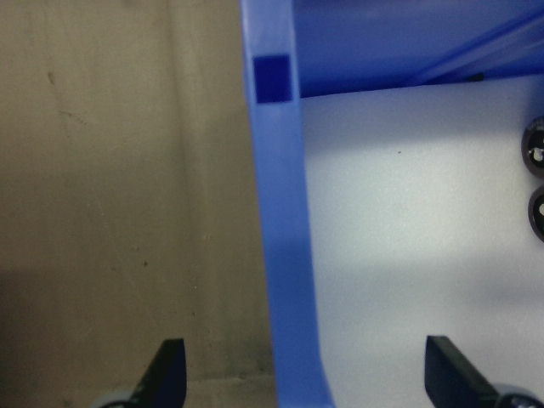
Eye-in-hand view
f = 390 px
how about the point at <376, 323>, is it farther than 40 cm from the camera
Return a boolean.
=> false
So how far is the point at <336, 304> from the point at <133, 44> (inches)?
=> 6.9
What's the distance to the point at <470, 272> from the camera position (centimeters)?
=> 20.7
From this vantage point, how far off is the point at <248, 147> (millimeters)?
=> 219
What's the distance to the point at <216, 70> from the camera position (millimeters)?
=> 213
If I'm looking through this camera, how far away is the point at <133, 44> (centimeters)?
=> 21.0
